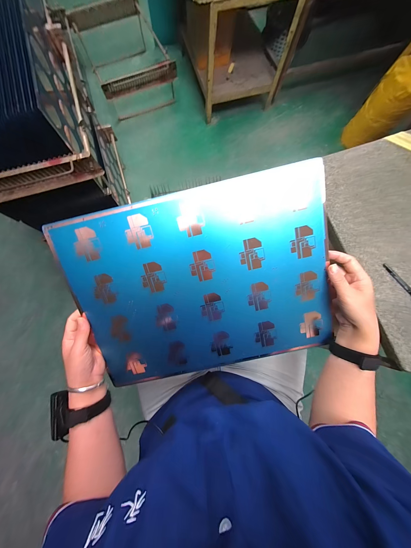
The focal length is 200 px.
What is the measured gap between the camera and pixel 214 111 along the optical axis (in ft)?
3.657

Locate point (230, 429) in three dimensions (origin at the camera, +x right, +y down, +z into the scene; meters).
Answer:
(0.033, 0.207, 0.259)

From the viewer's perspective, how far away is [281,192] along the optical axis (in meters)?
0.304

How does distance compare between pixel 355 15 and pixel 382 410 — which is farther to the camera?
pixel 355 15

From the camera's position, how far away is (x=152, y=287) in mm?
345

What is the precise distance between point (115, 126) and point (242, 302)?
138.7 centimetres

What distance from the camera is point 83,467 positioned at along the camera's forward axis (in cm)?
30.2

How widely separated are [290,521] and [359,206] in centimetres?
65.1

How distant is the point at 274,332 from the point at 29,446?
1.204 meters

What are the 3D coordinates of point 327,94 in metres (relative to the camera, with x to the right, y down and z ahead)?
(0.715, -1.048, 1.141)

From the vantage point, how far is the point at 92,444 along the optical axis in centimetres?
31.7

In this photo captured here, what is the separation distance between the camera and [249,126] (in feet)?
3.767

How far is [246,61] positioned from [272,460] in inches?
65.32

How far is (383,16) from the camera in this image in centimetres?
122.9

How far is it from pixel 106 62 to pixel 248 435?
1.872m

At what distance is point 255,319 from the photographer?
0.365 m

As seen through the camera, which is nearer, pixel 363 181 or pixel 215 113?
pixel 363 181

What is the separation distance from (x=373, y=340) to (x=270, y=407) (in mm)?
198

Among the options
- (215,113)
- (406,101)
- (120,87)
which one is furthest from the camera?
(215,113)

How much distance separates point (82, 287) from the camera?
1.109 ft

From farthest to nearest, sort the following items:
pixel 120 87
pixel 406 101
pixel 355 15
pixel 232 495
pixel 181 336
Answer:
1. pixel 355 15
2. pixel 120 87
3. pixel 406 101
4. pixel 181 336
5. pixel 232 495

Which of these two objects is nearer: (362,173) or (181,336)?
(181,336)

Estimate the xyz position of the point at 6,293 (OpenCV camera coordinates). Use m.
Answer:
(-1.008, 0.097, 0.988)
